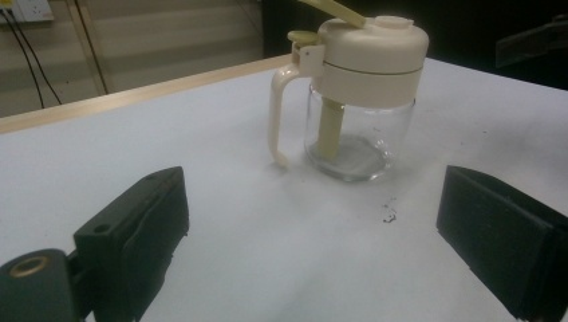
Q: Please compute the straight-line distance between the point at (157, 224) and the point at (327, 113). Use cm. Answer in a sentence.
A: The point at (327, 113) lies at a distance from the point at (157, 224) of about 16.7 cm.
Q: Can you tell how far the point at (393, 90) is from the camera? Use cm. Answer in a sentence.
A: In camera coordinates, the point at (393, 90) has a depth of 19.5 cm.
Q: which is deeper the point at (374, 81) or the point at (75, 160)
Answer in a sentence.
A: Of the pair the point at (374, 81) and the point at (75, 160), the one farther out is the point at (75, 160).
Q: What's the distance to the point at (327, 113) from the camera position? Use cm. Answer in a sentence.
A: From the viewpoint of this photo, the point at (327, 113) is 21.8 cm away.
Q: Compare the point at (446, 250) with the point at (157, 224): which one is closer to the camera? Answer in a sentence.
A: Between the point at (157, 224) and the point at (446, 250), the nearer to the camera turns out to be the point at (157, 224).
Q: I need to know: is the point at (438, 154) over 60 cm from the camera? Reply YES or NO.
A: NO
Q: Tell me the distance between the point at (393, 90) and the point at (75, 160). Use cm. Answer in a sentence.
A: distance from the point at (393, 90) to the point at (75, 160) is roughly 26.7 cm
Q: What is the true 3D distance from the point at (446, 250) to the point at (374, 81)? Use cm. Answer in a sentence.
A: The point at (374, 81) lies at a distance from the point at (446, 250) of about 12.2 cm.
